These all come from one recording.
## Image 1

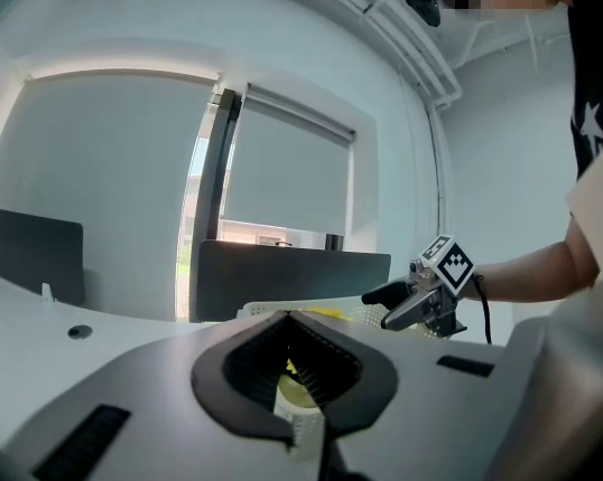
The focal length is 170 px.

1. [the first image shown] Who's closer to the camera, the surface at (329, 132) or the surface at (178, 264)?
The surface at (178, 264).
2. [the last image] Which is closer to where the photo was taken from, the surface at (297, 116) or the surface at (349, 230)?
The surface at (297, 116).
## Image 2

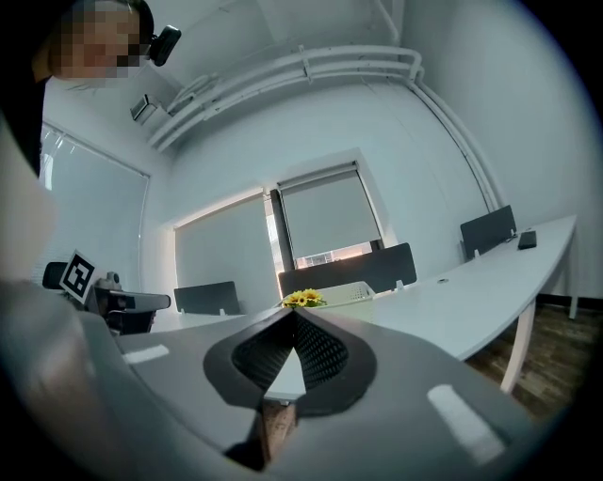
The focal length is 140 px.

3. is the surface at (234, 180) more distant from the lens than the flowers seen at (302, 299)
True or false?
True.
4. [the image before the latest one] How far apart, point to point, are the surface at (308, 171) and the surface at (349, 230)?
About 414 mm.
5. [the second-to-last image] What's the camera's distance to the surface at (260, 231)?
About 853 mm.
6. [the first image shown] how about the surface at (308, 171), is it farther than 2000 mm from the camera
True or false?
False.
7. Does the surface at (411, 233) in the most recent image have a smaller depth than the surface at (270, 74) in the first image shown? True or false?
False.
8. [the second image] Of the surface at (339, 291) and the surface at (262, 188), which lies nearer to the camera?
The surface at (339, 291).
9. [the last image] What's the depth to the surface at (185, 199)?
About 1222 mm.
